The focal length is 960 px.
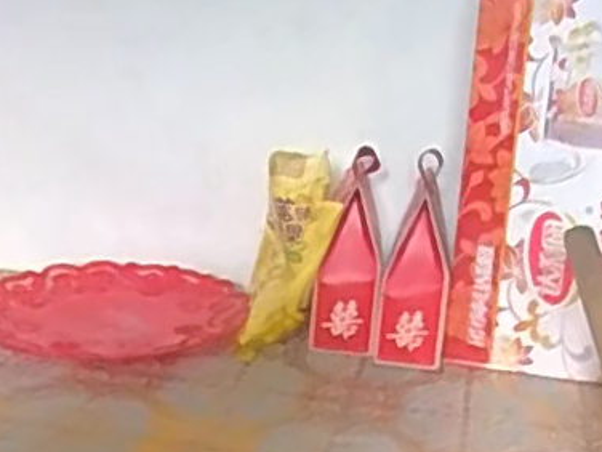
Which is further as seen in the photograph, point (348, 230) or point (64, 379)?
point (348, 230)

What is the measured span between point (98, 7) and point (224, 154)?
0.255 metres

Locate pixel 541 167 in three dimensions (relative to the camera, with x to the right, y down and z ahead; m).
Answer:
(0.244, -0.059, 0.953)

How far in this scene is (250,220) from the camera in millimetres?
1339

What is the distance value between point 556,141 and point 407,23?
319 mm

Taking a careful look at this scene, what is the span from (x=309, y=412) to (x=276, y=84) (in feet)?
1.575

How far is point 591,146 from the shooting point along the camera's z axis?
0.937 meters

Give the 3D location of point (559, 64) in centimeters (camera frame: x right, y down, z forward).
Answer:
(25.4, -15.8, 92.4)

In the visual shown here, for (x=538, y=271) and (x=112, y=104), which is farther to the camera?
(x=112, y=104)

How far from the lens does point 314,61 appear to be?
47.86 inches

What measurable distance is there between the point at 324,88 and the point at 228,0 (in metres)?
0.174

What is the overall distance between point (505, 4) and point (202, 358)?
0.475 metres

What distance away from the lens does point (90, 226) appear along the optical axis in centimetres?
136.8

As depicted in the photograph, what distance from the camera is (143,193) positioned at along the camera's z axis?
1.341 m

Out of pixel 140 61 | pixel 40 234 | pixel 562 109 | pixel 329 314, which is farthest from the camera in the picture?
pixel 40 234

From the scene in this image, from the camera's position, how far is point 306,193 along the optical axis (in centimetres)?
103.7

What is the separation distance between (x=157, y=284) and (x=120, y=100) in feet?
0.852

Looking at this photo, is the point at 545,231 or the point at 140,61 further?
the point at 140,61

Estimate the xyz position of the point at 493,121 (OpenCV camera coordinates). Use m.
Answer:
(0.194, -0.105, 0.949)

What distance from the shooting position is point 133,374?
973mm

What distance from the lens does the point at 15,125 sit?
1.307 m

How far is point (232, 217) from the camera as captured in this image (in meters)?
1.336

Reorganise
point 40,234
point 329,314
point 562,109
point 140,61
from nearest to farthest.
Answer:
point 562,109, point 329,314, point 140,61, point 40,234
